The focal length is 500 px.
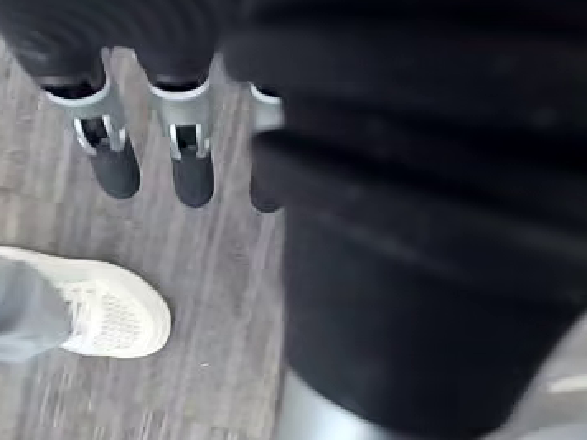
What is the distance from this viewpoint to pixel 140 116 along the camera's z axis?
525 mm

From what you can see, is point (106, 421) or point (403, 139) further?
point (106, 421)

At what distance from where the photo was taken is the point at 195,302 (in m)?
0.52

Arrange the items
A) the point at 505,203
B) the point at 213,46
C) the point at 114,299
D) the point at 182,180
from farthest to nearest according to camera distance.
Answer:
the point at 114,299, the point at 182,180, the point at 213,46, the point at 505,203

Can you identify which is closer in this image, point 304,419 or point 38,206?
point 304,419

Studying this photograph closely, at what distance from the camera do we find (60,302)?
468 millimetres

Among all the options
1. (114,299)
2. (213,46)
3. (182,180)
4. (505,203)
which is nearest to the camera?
(505,203)

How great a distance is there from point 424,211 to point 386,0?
0.073 ft

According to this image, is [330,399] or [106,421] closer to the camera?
[330,399]

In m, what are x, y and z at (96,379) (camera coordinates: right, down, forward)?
(-0.219, 0.178, 0.534)

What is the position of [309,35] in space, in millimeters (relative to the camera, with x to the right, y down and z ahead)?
(2, -20, 57)

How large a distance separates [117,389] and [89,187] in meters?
0.23

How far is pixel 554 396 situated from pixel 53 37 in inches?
6.46

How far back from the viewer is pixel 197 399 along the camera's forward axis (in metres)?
0.53

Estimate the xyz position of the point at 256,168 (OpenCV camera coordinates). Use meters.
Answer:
(-0.005, -0.007, 0.069)

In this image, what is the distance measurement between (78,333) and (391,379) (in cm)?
48.4

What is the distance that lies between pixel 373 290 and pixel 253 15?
0.04m

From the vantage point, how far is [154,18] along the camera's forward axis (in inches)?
3.37

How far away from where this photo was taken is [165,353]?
528mm

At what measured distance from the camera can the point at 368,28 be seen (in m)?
0.05

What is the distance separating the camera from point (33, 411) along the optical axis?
1.776 ft

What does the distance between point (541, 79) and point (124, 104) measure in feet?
1.73

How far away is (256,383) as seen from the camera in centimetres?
52.1
